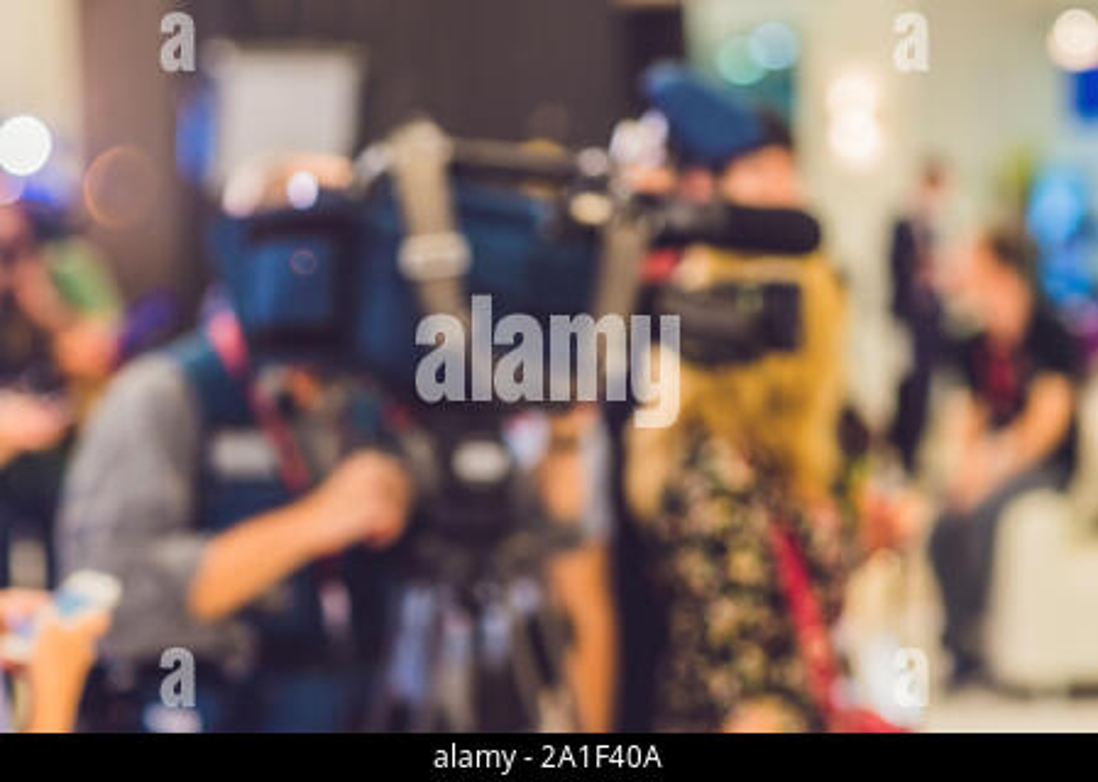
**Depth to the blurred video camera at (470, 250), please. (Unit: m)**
Looks like 2.96 meters.

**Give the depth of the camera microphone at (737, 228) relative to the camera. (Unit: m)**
3.02 meters, roughly.

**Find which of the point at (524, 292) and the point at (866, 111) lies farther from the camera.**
The point at (866, 111), I'd say.

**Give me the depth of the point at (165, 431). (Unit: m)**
3.07 meters, roughly.

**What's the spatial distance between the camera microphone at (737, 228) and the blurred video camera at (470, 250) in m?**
About 0.36 meters.

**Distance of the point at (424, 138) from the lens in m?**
2.90 meters or so.

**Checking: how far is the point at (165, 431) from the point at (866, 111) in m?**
About 1.76 meters, straight-line.

